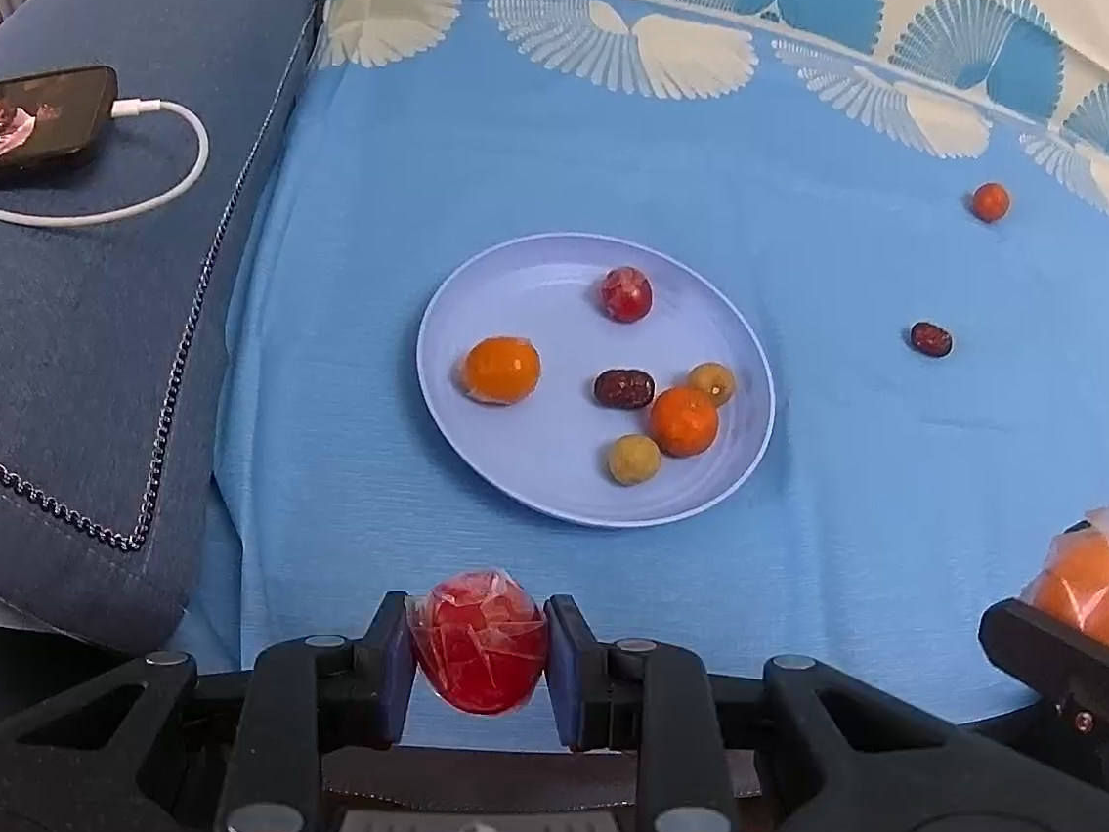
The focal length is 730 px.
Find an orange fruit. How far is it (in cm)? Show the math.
Pixel: (686, 419)
Edge pixels: (679, 386), (688, 456)
Size in the image = √((688 - 679)² + (456 - 386)²) = 71 px
Actual size ≈ 3.6 cm
Depth = focal length × actual size / size in the image = 730 × 3.6 / 71 = 37.0 cm
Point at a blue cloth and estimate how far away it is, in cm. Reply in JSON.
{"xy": [756, 190], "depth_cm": 51.1}
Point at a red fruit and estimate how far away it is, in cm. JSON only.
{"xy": [626, 291], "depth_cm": 41.0}
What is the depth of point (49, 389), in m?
0.236
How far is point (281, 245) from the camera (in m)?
0.424
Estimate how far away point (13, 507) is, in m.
0.211
